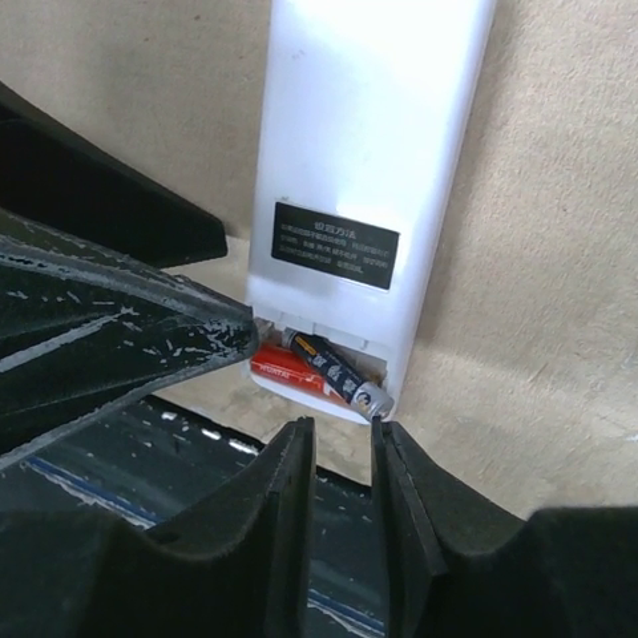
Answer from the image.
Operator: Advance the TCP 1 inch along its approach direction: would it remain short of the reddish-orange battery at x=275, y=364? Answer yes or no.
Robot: yes
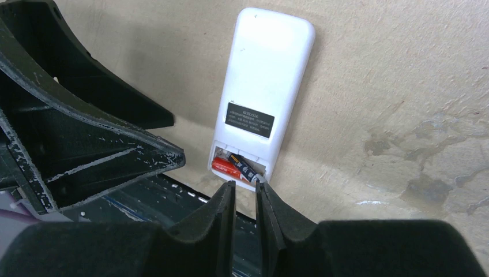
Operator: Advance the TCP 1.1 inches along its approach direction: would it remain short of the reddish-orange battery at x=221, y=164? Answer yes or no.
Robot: yes
